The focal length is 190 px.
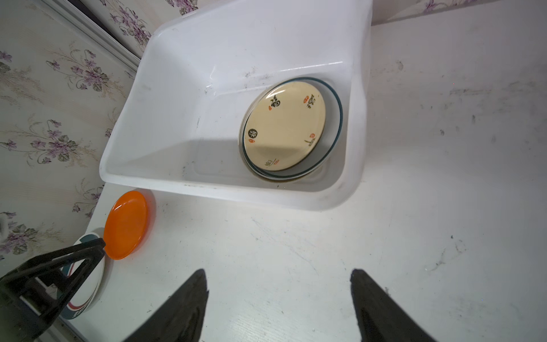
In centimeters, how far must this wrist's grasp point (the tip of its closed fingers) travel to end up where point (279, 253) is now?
23.5

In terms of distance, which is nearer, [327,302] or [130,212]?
[327,302]

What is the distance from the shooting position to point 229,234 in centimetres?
36.4

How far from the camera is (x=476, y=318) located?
0.213m

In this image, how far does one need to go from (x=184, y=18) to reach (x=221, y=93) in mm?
156

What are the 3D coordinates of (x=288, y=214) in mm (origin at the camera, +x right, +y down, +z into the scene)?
(23, 71, 330)

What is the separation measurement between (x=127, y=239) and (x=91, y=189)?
0.953ft

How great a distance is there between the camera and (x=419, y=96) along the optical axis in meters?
0.304

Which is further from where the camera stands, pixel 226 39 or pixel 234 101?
pixel 234 101

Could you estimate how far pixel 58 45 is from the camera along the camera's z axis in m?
0.521

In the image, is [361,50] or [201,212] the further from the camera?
[201,212]

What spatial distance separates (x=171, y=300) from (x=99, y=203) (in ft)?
2.235

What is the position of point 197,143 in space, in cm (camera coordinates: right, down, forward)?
(-18.8, -6.0, 46.7)

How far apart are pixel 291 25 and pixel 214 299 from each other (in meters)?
0.470

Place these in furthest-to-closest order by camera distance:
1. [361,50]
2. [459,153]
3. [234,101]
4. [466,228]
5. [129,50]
[129,50]
[234,101]
[459,153]
[466,228]
[361,50]

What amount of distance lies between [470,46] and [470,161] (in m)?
0.177

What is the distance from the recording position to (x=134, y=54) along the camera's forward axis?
66.6 centimetres

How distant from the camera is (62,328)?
47.4 centimetres

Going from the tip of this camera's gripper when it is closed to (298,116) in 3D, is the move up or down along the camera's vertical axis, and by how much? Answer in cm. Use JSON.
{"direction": "up", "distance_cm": 13.4}

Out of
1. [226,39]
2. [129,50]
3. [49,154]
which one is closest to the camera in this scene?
[226,39]

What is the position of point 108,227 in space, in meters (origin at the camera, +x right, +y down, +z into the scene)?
(-0.422, 0.135, 0.484)

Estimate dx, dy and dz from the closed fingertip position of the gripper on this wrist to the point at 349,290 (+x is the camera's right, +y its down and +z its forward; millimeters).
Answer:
(103, 105, 171)

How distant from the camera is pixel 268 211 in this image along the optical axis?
1.136 feet

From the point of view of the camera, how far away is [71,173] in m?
0.564

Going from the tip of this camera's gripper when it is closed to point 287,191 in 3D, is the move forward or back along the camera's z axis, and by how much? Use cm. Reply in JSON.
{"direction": "forward", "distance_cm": 9.3}

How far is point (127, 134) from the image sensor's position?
345 mm

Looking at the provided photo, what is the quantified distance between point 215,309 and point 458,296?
1.139ft
